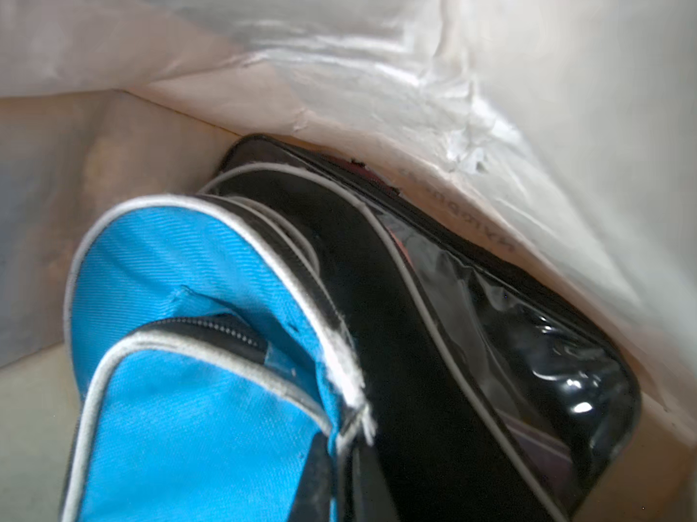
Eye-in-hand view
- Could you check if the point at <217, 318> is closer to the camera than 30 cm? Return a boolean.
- True
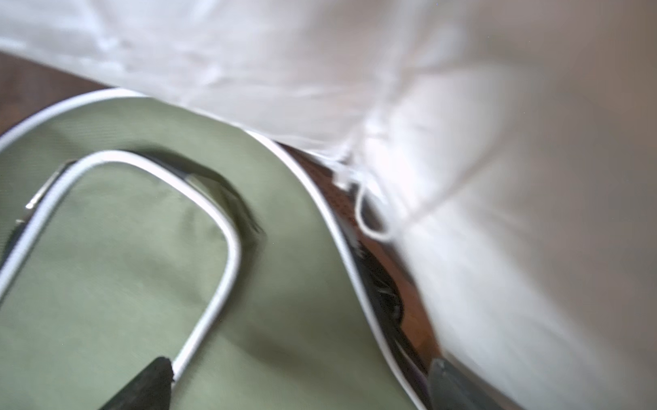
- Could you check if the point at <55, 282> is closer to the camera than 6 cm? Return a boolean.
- False
